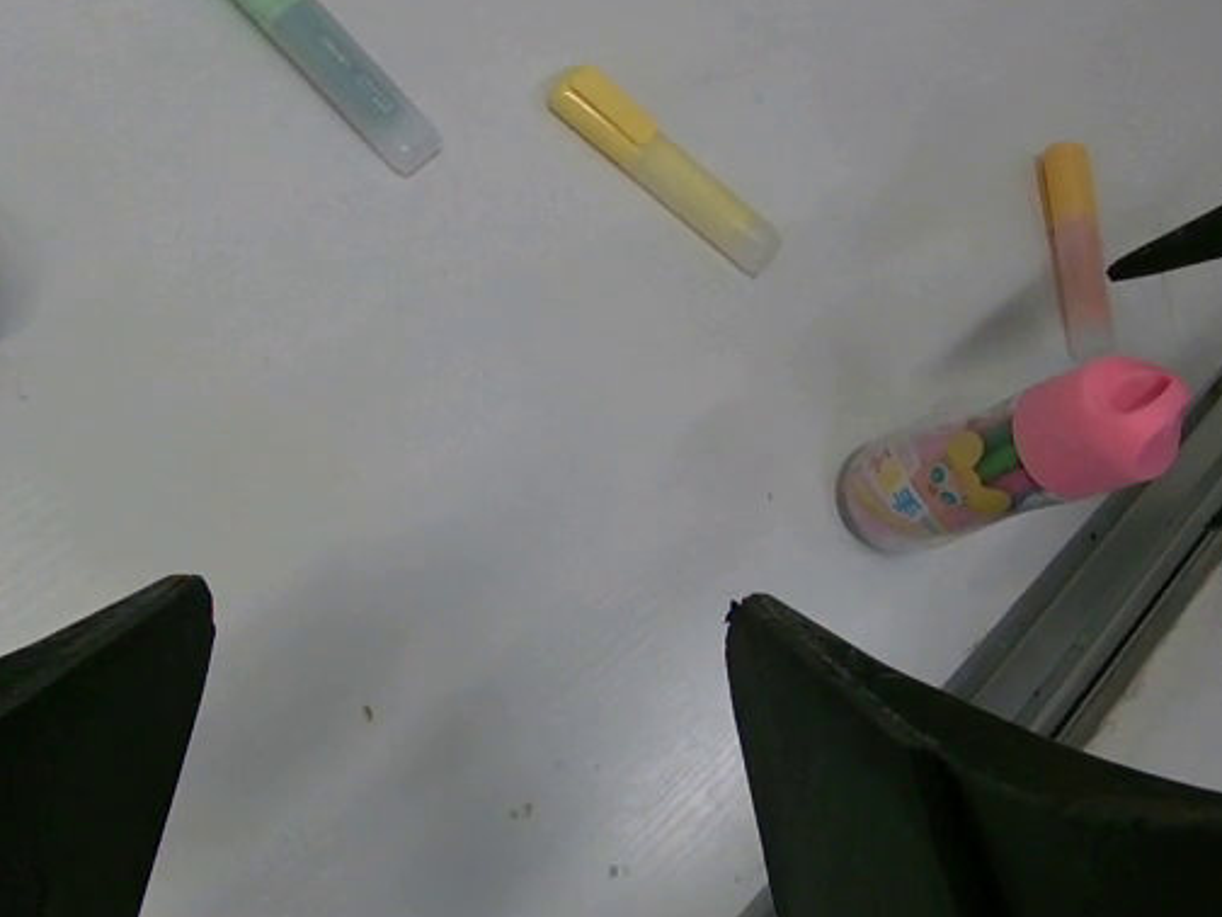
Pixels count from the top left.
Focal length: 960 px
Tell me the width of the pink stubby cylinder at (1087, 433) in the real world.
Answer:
I'd say 1.5 inches.
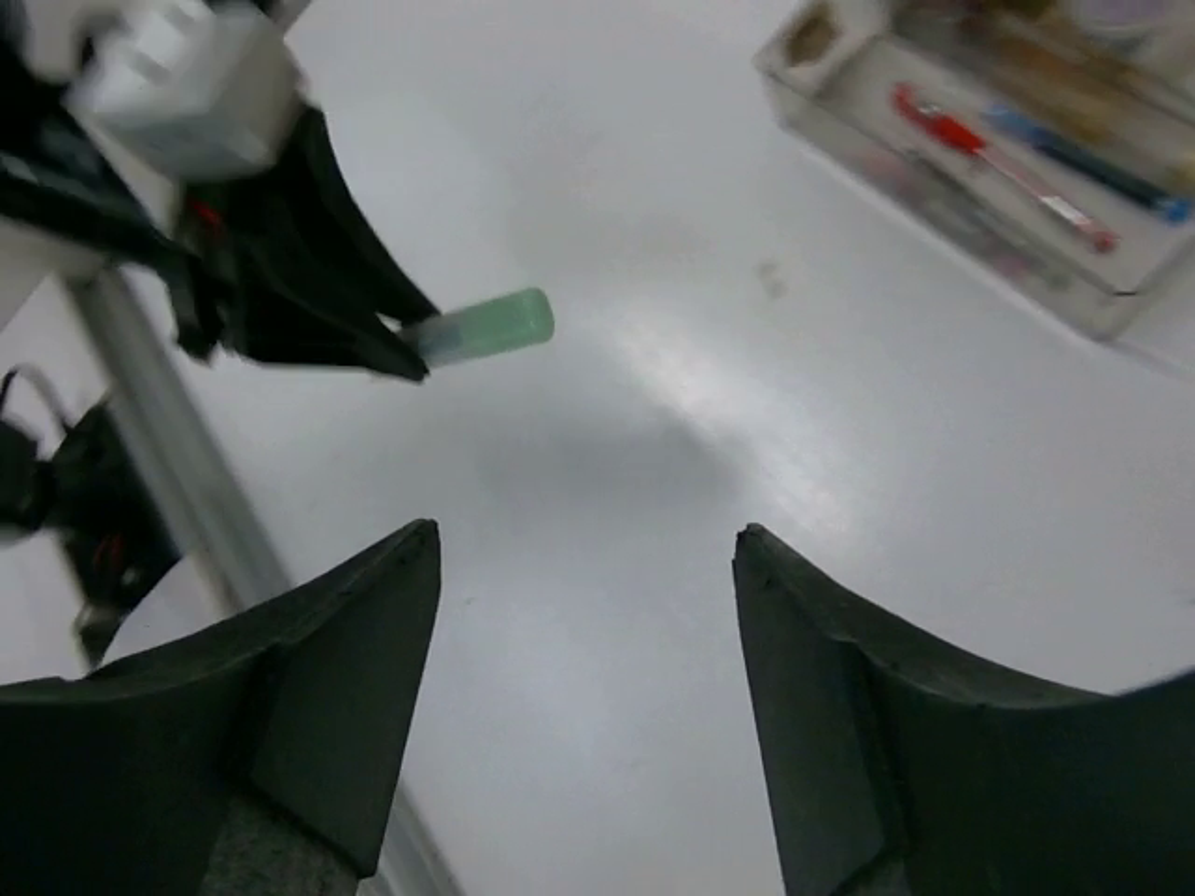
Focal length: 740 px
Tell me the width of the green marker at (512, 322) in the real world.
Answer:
I'd say 0.8 inches.
